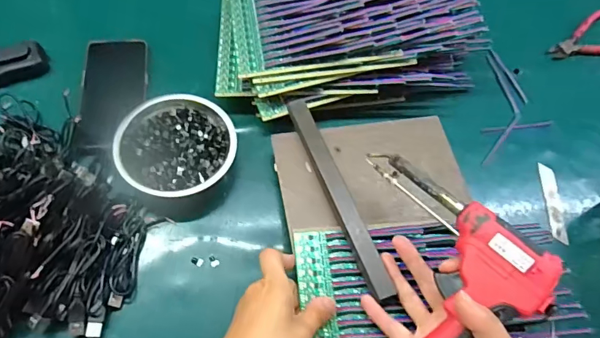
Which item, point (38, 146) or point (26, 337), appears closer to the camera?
point (26, 337)

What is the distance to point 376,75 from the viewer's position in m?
0.53

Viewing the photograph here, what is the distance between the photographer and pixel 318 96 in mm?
524

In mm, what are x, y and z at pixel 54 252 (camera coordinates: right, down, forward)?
(-233, 79, 411)

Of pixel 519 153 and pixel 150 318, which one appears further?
pixel 519 153

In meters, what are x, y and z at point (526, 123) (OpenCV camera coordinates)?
(0.292, -0.059, 0.576)

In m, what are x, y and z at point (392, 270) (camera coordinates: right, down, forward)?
(0.086, 0.095, 0.412)

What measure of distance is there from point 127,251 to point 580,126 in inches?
22.74

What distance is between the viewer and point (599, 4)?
670 millimetres

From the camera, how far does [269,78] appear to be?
513 mm

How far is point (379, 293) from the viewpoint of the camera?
15.69 inches

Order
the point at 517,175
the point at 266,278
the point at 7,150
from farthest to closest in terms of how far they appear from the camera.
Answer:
the point at 517,175, the point at 7,150, the point at 266,278

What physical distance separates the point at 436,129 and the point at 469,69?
14.9cm

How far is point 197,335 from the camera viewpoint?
0.42 meters

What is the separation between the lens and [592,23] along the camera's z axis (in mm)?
662

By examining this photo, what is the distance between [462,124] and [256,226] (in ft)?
0.97

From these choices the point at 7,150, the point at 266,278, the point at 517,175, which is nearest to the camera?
the point at 266,278

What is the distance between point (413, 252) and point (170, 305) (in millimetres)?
235

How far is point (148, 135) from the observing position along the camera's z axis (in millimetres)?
491

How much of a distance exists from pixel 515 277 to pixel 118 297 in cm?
35.1

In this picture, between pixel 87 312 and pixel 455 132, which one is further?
pixel 455 132

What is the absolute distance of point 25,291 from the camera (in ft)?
1.31

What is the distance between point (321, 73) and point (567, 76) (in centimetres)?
36.0
